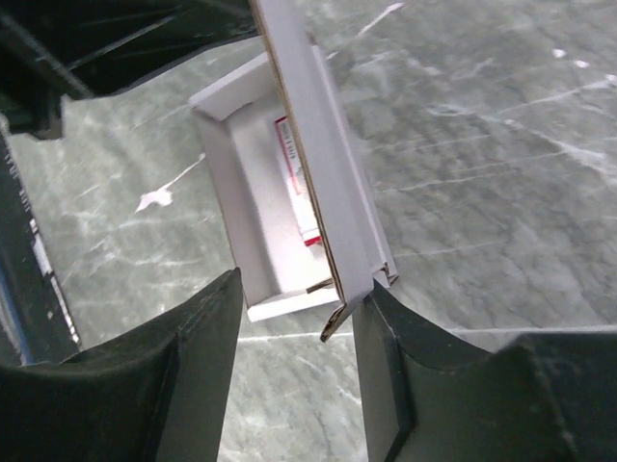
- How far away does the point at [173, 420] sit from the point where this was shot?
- Approx. 0.078 m.
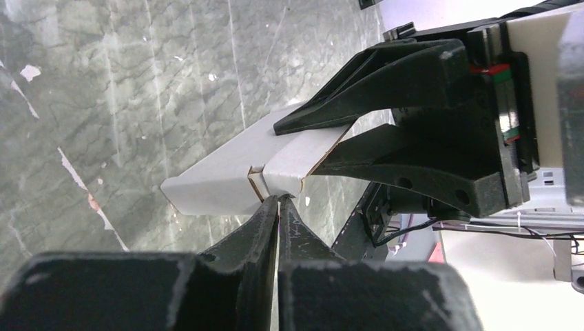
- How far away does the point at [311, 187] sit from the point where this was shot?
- Approx. 0.331 m.
